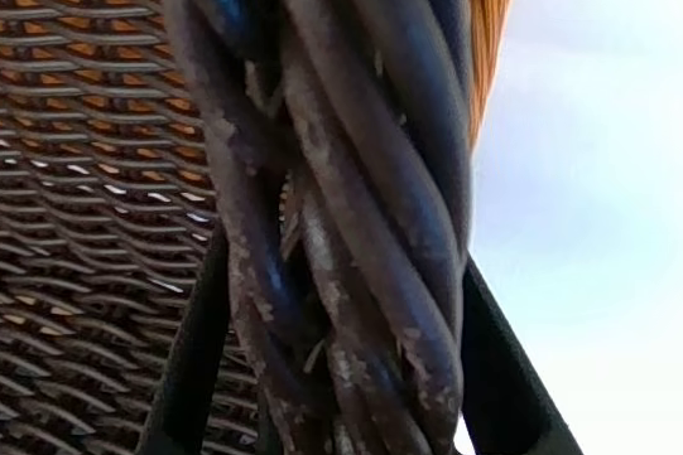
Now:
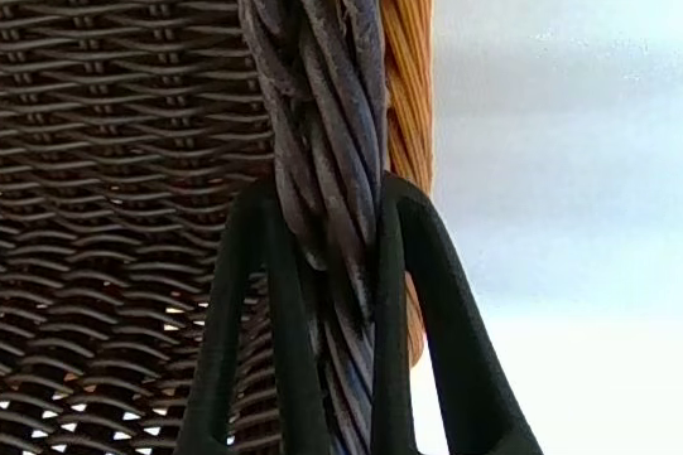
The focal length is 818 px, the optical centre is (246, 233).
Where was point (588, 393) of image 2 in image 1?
[612, 372]
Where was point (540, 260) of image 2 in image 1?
[608, 218]
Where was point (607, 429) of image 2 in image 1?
[620, 414]
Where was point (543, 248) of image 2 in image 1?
[614, 206]
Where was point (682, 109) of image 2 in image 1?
out of view
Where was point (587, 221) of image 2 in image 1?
[667, 188]
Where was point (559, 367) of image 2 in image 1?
[592, 336]
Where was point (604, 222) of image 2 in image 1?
[682, 194]
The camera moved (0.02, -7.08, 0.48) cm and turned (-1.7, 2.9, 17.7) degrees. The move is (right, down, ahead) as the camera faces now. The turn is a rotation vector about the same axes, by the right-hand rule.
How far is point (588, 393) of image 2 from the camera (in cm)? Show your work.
In image 1: (612, 372)
Lens distortion: small
Without the rotation = (612, 372) rotated by (1.7, -2.9, -17.7) degrees = (584, 236)
Parallax in y = 236 − 393 = -157 px
Pixels from centre = 236 − 233 = 3 px
Depth = (focal length × move down − pixels from centre × move ahead) ÷ parallax = (818 × (-7.08) − 3 × 0.48) ÷ (-157) = (-5791.44 − 1.44) ÷ (-157) = -5792.88 ÷ (-157) = 36.9 cm
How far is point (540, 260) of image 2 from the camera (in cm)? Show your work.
In image 1: (608, 218)
Lens distortion: small
Without the rotation = (608, 218) rotated by (1.7, -2.9, -17.7) degrees = (536, 93)
Parallax in y = 93 − 260 = -167 px
Pixels from centre = 93 − 233 = -140 px
Depth = (focal length × move down − pixels from centre × move ahead) ÷ parallax = (818 × (-7.08) − (-140) × 0.48) ÷ (-167) = (-5791.44 − (-67.2)) ÷ (-167) = -5724.24 ÷ (-167) = 34.3 cm
